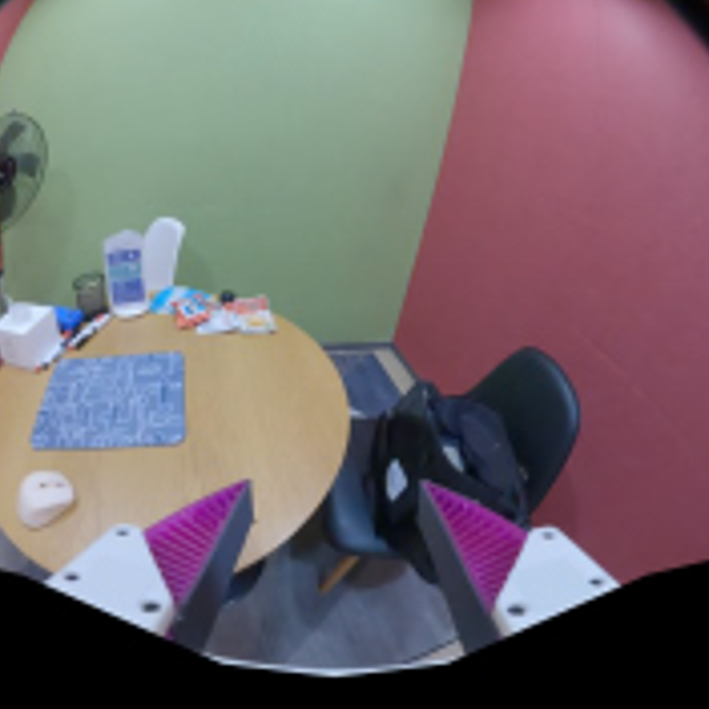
Operator: Let me check the distance from the surface at (275, 316) to the round wooden table at (247, 453). Answer in inches. Roughly is fine.
Robot: About 17 inches.
Operator: depth of the blue patterned mouse mat
Answer in inches. Roughly is fine.
Robot: The depth is 20 inches.
